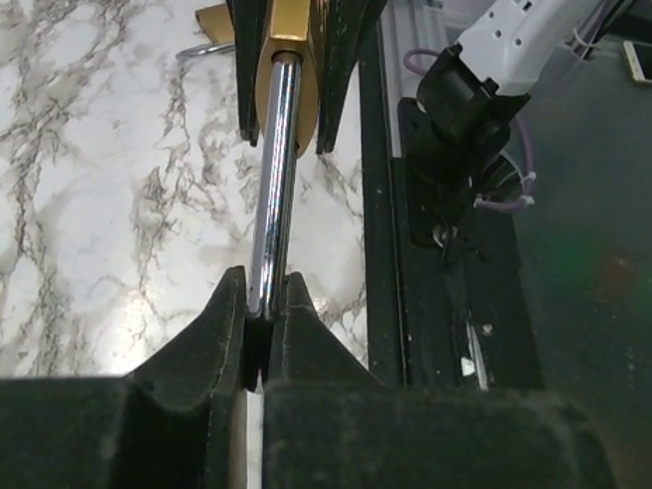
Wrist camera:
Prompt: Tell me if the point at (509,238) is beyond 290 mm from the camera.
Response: yep

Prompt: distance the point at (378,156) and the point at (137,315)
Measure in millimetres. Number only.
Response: 307

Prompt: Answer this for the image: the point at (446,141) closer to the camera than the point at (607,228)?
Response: yep

